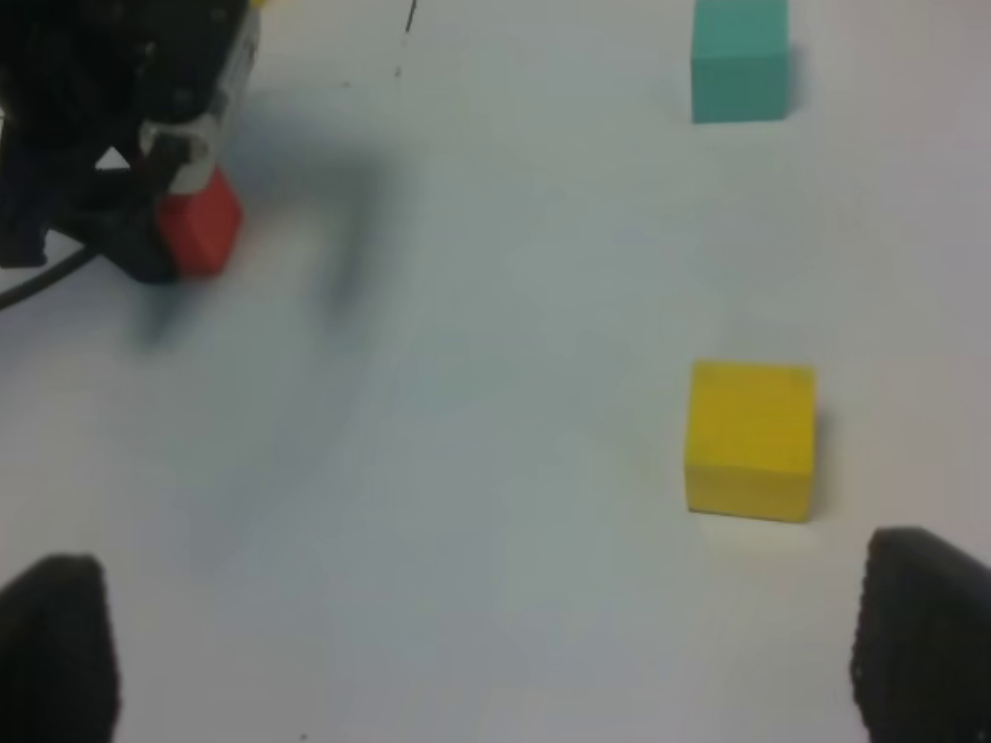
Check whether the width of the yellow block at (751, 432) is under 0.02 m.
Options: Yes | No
No
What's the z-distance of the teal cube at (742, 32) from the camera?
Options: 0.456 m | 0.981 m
0.456 m
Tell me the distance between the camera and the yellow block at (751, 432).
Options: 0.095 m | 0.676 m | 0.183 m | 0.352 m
0.352 m
